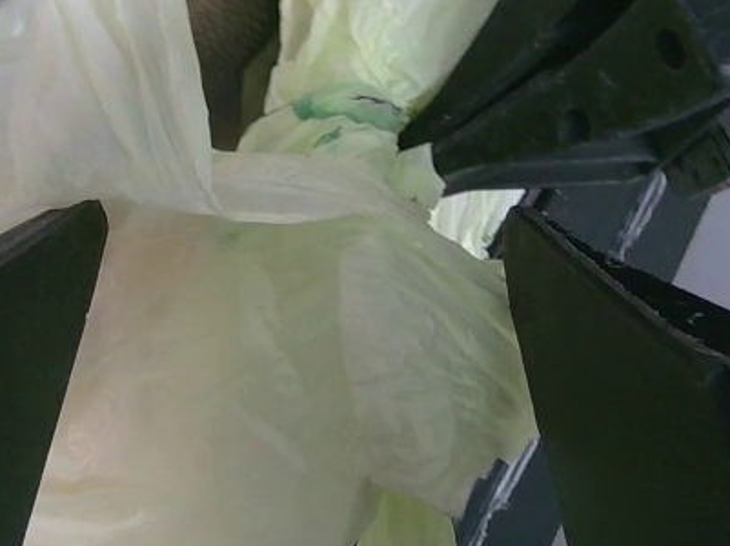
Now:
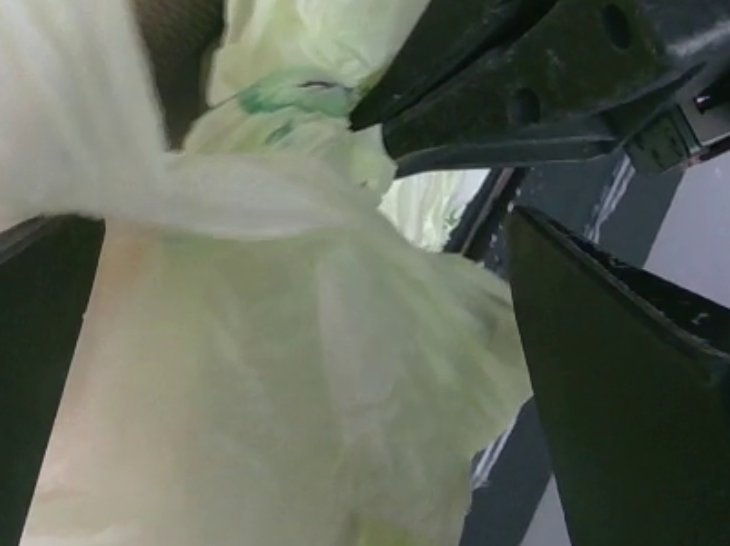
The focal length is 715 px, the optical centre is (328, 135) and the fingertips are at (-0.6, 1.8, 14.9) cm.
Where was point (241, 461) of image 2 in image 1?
[269, 441]
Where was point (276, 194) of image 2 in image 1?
[308, 184]
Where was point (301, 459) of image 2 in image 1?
[324, 435]
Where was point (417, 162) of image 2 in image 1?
[463, 181]
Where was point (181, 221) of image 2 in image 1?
[218, 209]
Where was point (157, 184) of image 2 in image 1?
[199, 173]
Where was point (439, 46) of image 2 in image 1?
[491, 68]
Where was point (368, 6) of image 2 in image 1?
[419, 30]
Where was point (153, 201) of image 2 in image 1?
[194, 189]
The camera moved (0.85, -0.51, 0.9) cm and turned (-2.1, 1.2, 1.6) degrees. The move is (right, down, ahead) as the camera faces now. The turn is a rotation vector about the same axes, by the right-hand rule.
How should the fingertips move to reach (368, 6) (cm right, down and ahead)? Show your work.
Same point in image 1: (419, 30)
Lens distortion: small
Corrected for the turn = (419, 30) rotated by (2.1, -1.2, -1.6) degrees = (401, 1)
Disparity in x = 401 − 368 = 33 px
Pixels from centre = 401 − 328 = 73 px
Depth = (focal length × move right − pixels from centre × move ahead) ÷ disparity = (715 × 0.85 − 73 × 0.9) ÷ 33 = (607.75 − 65.7) ÷ 33 = 542.05 ÷ 33 = 16.4 cm
Right of the camera = (x − centre x) × depth ÷ focal length = (368 − 328) × 16.4 ÷ 715 = 0.9 cm
Down from the camera = (y − centre y) × depth ÷ focal length = (6 − 135) × 16.4 ÷ 715 = -3.0 cm
Offset = (right, down, depth) − fingertips = (0.9, -3.0, 16.4) − (-0.6, 1.8, 14.9) = (1.5, -4.8, 1.5) cm
If I closed now, would that point be between the fingertips? no
